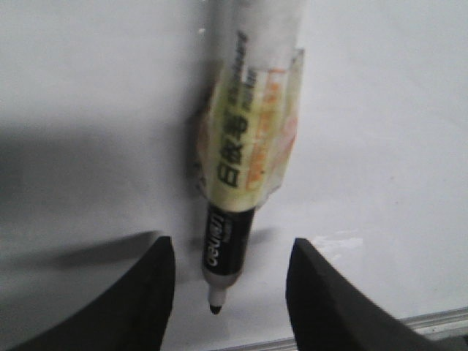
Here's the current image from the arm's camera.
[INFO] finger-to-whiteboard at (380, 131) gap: 65 millimetres
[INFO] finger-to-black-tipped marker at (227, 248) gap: 7 millimetres
